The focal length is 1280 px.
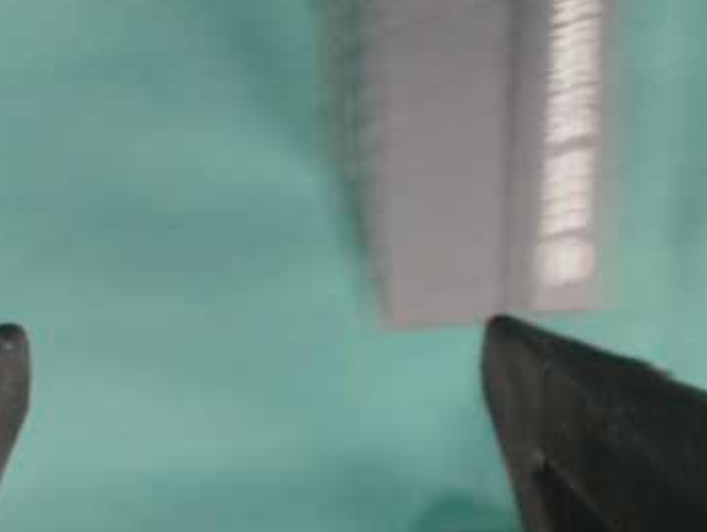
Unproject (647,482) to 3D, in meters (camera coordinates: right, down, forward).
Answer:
(0.026, 0.020, 0.118)

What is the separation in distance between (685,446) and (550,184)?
179 mm

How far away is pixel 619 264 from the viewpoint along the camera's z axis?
0.411m

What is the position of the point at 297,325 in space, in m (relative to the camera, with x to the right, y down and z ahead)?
(-0.018, 0.019, 0.402)

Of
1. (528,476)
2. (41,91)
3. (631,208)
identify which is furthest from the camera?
(631,208)

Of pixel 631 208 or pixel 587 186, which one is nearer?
pixel 587 186

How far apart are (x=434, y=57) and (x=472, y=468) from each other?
0.199 meters

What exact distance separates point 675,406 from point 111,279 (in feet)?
0.907

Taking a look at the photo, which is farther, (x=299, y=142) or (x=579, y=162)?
(x=299, y=142)

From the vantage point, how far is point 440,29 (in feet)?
0.890

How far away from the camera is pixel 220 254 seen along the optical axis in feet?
1.268

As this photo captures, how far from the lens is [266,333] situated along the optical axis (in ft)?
1.318

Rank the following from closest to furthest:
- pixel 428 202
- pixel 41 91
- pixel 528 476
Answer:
pixel 528 476 < pixel 428 202 < pixel 41 91

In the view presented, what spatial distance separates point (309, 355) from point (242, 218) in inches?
2.09

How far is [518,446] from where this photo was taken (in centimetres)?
15.8

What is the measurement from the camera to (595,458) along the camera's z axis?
0.132 m

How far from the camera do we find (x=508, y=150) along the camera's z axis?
0.286 meters

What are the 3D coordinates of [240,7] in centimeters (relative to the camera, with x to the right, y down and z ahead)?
(-3.1, -7.1, 35.2)

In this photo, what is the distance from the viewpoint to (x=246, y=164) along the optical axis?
374 millimetres

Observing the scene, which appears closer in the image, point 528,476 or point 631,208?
point 528,476

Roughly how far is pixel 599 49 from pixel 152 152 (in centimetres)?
14.1

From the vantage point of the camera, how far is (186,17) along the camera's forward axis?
351 mm

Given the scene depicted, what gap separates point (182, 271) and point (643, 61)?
148 millimetres
